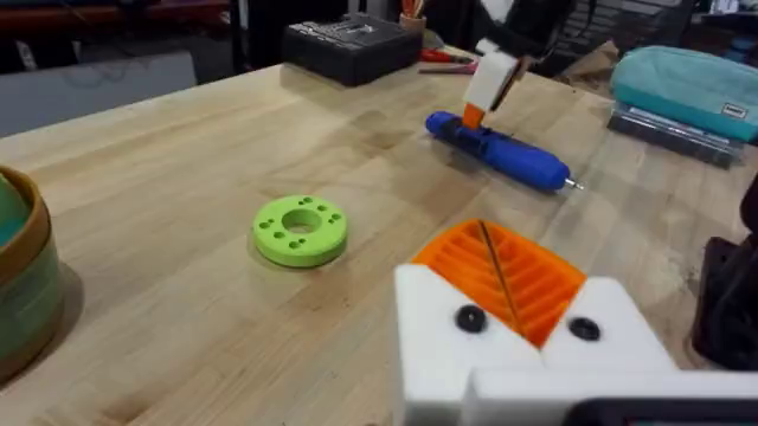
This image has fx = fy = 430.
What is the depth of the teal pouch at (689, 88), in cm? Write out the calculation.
True size ~ 11.1 cm
Endpoints: (680, 120), (700, 53)
Size in the image = sqrt((700 - 680)**2 + (120 - 53)**2) = 70 px
Distance from the camera = focal length * true size / size in the image = 430 * 11.1 / 70 = 68.2 cm
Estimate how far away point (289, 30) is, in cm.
75.8
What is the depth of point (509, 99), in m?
0.79
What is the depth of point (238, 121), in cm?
59.2
